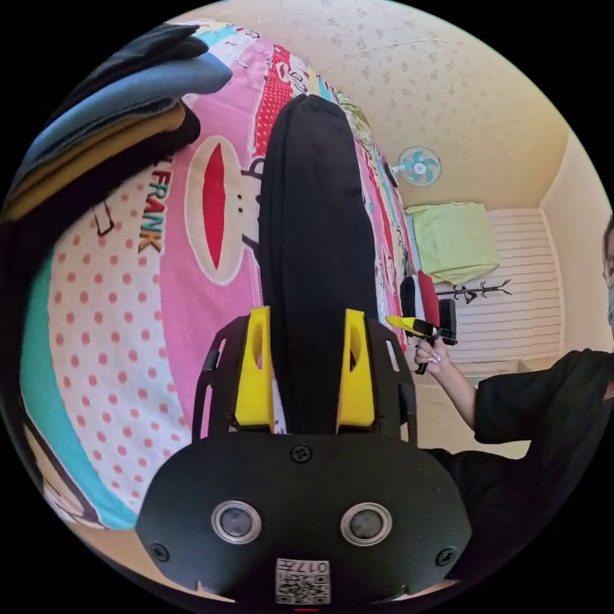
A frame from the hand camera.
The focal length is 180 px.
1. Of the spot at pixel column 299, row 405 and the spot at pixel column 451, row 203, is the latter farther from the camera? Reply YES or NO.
YES
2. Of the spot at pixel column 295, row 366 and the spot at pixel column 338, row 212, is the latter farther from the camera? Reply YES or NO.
YES
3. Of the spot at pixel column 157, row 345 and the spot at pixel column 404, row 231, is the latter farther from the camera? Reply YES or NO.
YES
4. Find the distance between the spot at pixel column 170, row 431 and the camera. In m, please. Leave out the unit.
0.101
